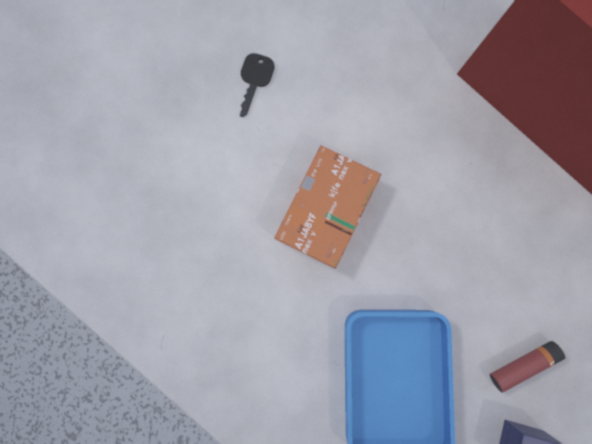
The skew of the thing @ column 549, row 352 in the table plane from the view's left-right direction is 28 degrees.
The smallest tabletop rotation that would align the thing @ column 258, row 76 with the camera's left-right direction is 72 degrees.
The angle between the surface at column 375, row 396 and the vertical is 90 degrees.
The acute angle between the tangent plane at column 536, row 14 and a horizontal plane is 90 degrees.
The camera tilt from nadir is 6 degrees.
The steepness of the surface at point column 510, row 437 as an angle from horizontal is 90 degrees.
